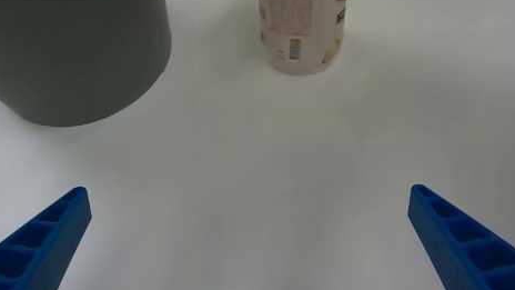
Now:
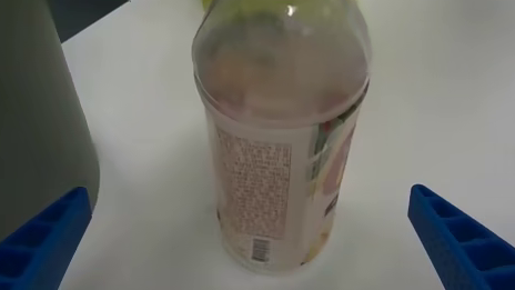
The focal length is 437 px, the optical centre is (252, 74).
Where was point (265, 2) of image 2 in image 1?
out of view
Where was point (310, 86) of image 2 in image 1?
out of view
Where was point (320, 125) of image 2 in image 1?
out of view
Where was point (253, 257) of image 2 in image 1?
[290, 57]
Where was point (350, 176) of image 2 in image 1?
[354, 15]
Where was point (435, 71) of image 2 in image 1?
out of view
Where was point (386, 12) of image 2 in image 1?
out of view
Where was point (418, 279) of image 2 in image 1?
[404, 70]
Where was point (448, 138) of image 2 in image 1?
out of view
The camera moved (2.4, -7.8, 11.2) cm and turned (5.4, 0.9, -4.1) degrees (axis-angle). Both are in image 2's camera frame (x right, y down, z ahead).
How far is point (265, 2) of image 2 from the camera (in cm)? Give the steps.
In image 1: out of view, so can't triangulate
Estimated depth ~ 13.3 cm
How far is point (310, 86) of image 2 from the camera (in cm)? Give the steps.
In image 1: out of view, so can't triangulate
Estimated depth ~ 14.2 cm
